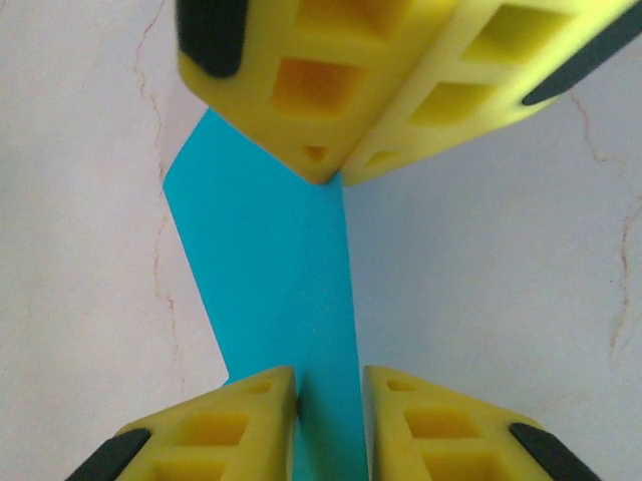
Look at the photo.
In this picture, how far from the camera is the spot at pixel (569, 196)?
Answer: The spot at pixel (569, 196) sits about 119mm away.
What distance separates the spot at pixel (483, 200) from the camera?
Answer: Its depth is about 127mm.
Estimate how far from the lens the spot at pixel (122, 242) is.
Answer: About 180mm from the camera.
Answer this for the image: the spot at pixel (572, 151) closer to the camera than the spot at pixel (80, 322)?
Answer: yes
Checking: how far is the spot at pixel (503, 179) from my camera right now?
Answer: Its depth is about 127mm.
